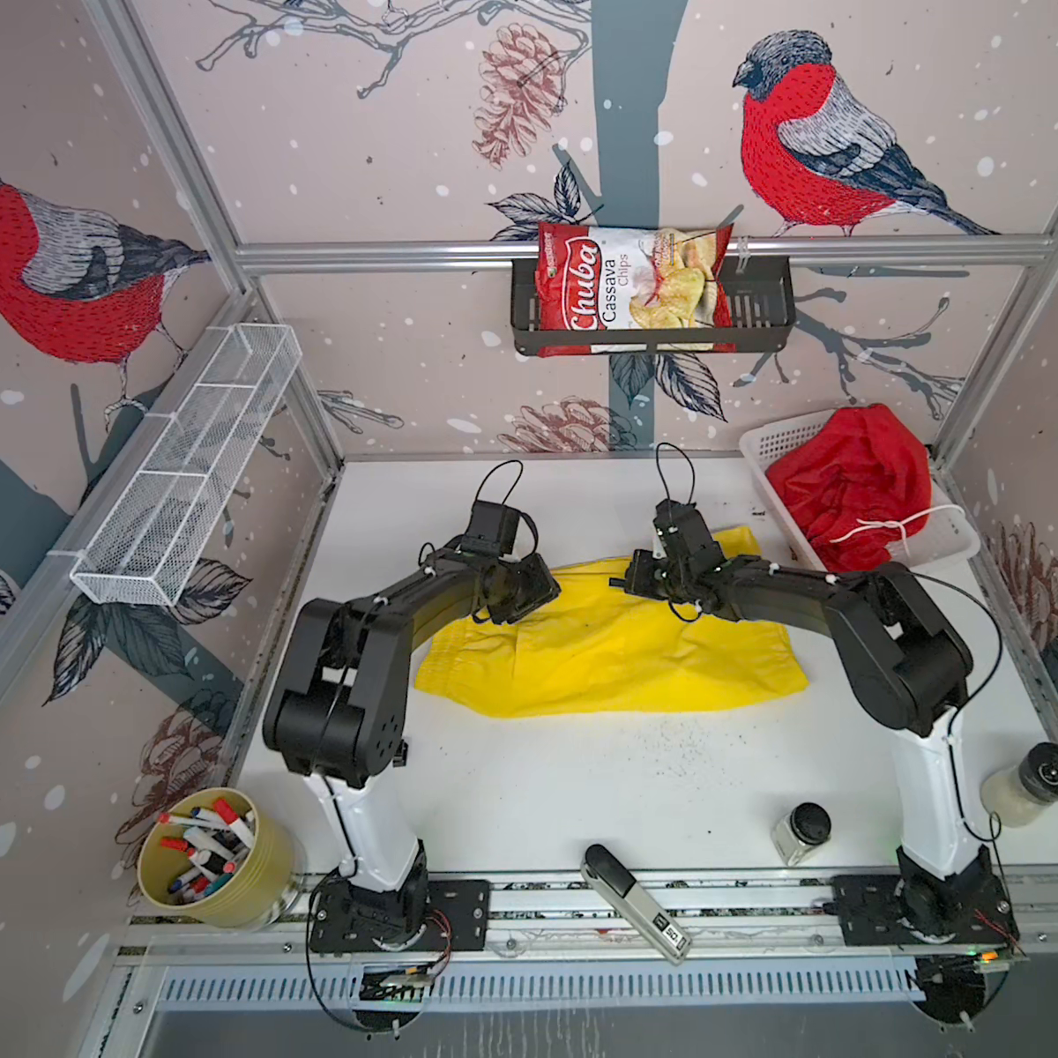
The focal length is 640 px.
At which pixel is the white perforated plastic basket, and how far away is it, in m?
(766, 440), 1.154 m
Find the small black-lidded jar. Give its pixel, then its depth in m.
(794, 836), 0.717 m
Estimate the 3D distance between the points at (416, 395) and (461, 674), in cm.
54.7
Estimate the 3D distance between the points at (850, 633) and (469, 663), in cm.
55.2
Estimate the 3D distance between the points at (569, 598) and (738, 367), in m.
0.522
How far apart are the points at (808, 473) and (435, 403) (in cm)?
69.1
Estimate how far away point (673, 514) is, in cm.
84.6
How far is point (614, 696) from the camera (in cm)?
89.0
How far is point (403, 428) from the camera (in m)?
1.249
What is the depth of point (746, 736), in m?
0.886
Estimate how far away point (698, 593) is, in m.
0.783
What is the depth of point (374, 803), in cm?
55.9
